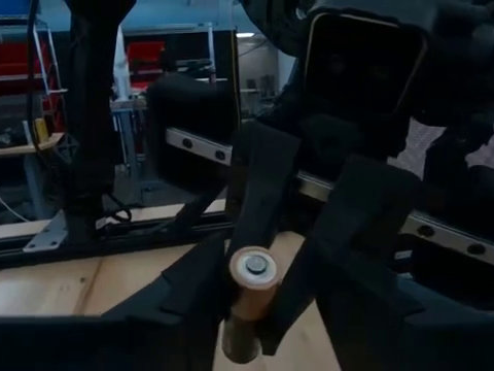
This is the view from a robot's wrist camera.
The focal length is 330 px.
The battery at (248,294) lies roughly 0.9 in from the fingertips.
